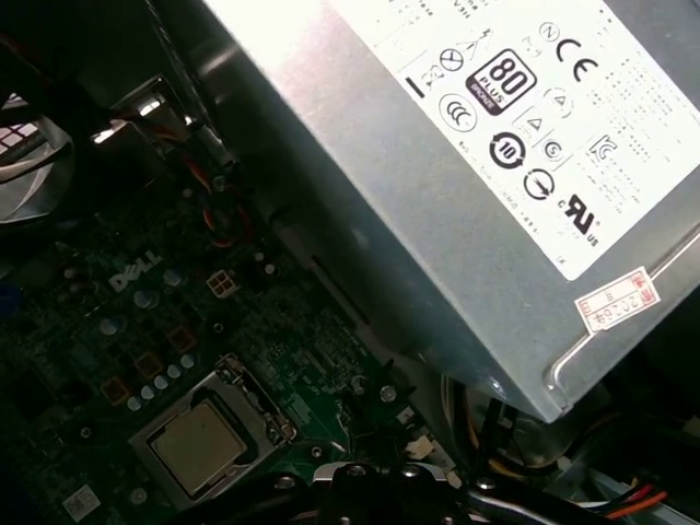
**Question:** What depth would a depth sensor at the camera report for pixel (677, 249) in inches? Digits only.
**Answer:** 3.1

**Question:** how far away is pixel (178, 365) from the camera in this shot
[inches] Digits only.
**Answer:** 7.9

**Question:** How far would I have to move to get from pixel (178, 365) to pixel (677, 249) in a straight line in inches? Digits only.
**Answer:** 7.6

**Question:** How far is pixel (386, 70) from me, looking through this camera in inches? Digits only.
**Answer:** 3.1

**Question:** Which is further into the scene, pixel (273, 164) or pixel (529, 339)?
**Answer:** pixel (273, 164)

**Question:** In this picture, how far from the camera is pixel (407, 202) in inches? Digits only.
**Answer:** 3.0

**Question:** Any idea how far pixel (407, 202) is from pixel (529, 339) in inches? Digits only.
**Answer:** 1.3

